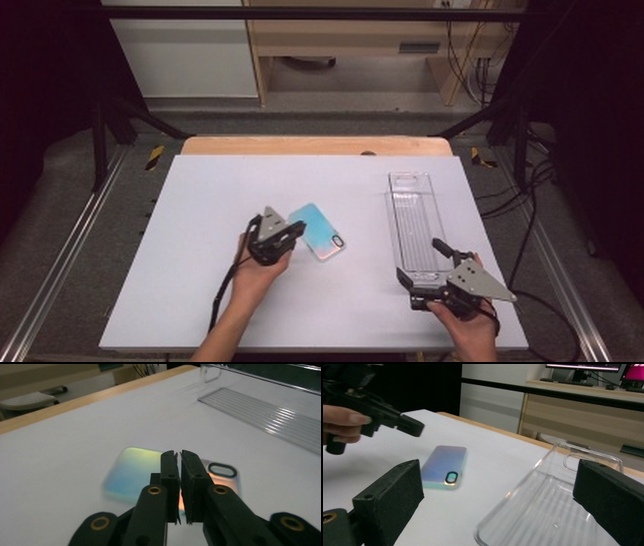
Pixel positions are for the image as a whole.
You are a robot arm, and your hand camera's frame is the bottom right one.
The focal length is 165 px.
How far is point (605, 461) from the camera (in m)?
0.265
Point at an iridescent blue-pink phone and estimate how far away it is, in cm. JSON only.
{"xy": [444, 464], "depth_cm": 32.4}
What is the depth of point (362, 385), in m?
0.246
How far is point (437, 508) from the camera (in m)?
0.231
